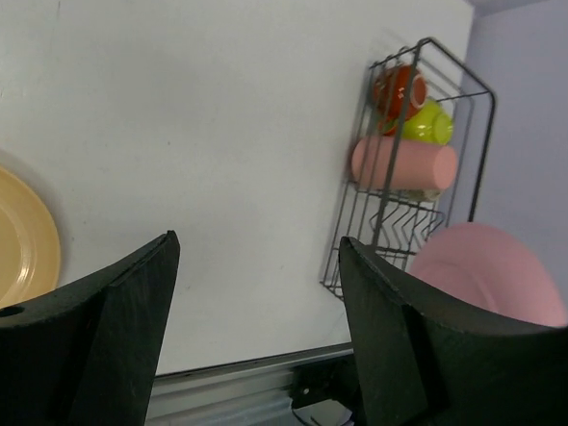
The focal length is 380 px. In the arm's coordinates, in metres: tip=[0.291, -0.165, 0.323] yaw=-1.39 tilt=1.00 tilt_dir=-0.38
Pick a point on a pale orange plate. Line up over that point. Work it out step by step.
Pale orange plate: at (12, 236)
Where the gripper would land: (79, 191)
Error right in the image ≈ -0.059 m
Error up in the image ≈ -0.039 m
Image right, in the arm's axes = (cos(yaw), sin(yaw)) = (cos(-1.39), sin(-1.39)) = (0.180, -0.984)
Image up, in the arm's axes = (-sin(yaw), cos(yaw)) = (0.984, 0.180)
Move = error right · image right + error up · image up = -0.059 · (0.180, -0.984) + (-0.039) · (0.984, 0.180) = (-0.049, 0.051) m
New position = tip + move = (0.291, -0.165) + (-0.049, 0.051) = (0.242, -0.114) m
Length of the move = √((-0.049)² + 0.051²) = 0.071 m
Lined up before moving (within 0.02 m)? 0.071 ≥ 0.02, so no
